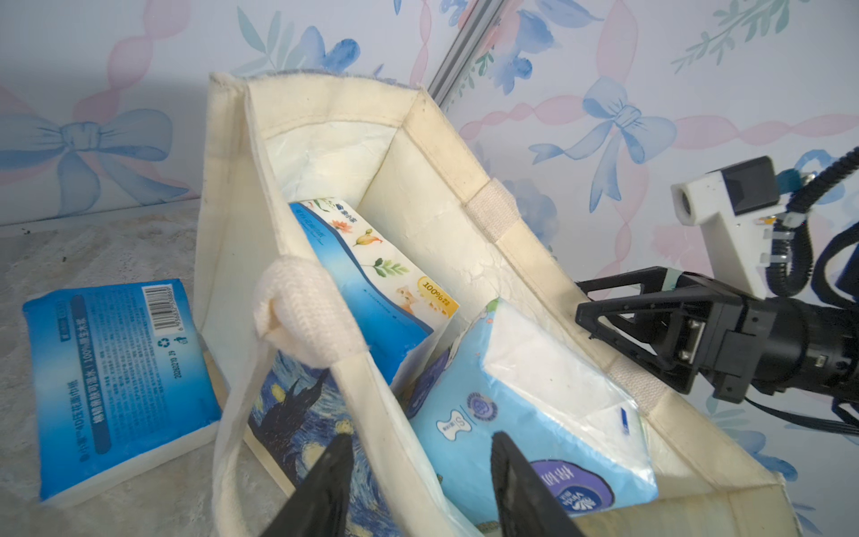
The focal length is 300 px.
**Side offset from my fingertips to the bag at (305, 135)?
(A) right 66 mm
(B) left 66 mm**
B

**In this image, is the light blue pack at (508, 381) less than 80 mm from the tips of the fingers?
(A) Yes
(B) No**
A

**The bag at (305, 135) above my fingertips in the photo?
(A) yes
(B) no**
A

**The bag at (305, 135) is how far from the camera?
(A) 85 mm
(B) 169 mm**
B

